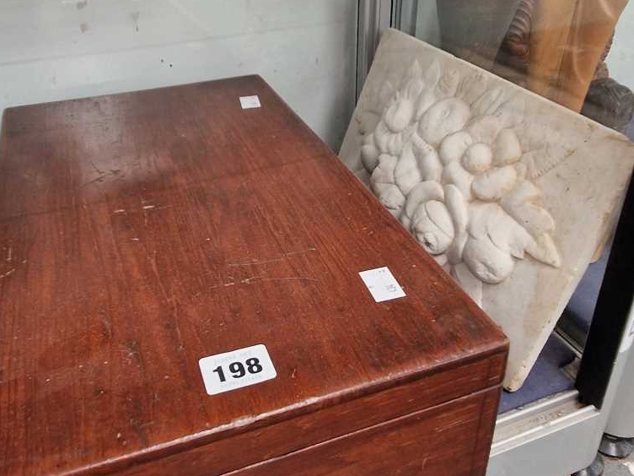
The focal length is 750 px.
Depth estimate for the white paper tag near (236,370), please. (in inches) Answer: About 19.1 in.
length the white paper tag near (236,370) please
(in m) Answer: My estimate is 0.046 m.
